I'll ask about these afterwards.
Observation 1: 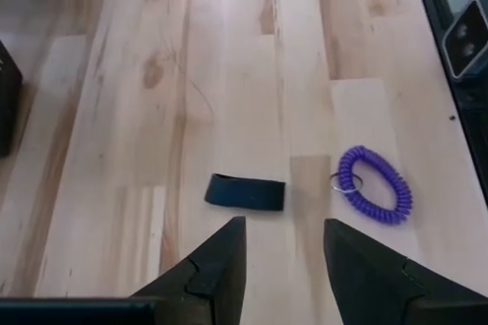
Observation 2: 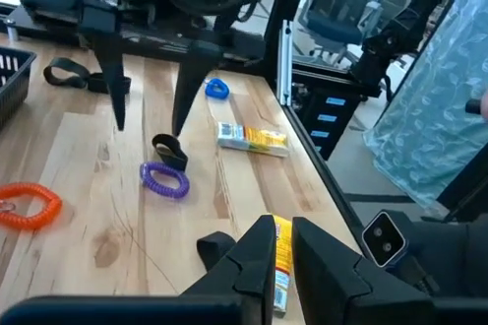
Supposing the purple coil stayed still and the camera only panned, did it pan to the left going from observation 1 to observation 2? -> No.
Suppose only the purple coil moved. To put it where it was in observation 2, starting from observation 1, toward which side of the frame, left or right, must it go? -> Left.
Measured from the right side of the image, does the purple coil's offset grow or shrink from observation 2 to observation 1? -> Shrink.
